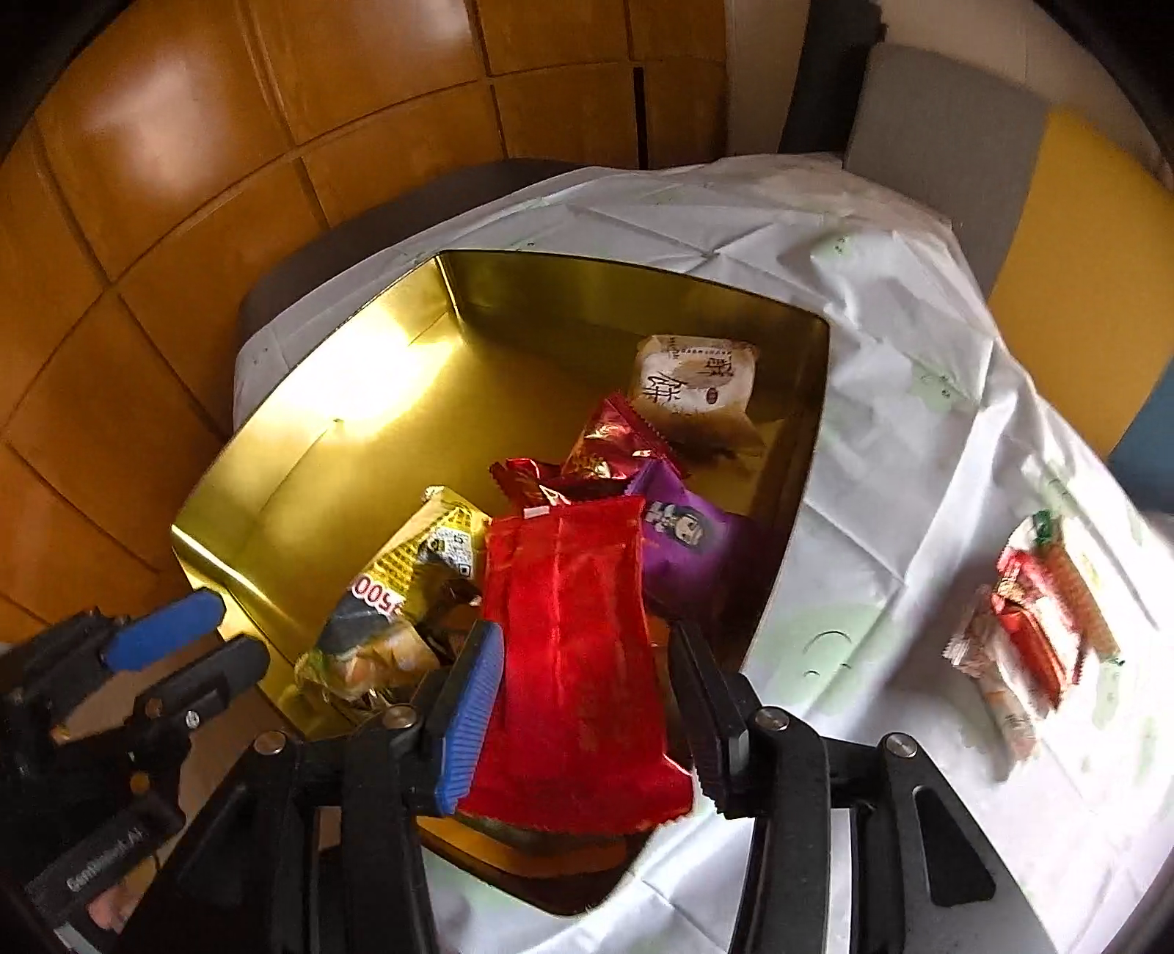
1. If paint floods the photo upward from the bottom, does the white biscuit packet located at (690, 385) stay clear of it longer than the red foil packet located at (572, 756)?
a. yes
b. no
a
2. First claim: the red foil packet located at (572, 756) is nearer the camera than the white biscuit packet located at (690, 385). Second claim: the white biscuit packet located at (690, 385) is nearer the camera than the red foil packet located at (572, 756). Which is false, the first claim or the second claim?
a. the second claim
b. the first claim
a
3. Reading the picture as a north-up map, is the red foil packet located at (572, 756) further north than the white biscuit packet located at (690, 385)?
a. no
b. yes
a
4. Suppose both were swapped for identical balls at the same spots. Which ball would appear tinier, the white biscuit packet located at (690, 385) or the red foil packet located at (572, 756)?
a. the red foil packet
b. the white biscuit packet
b
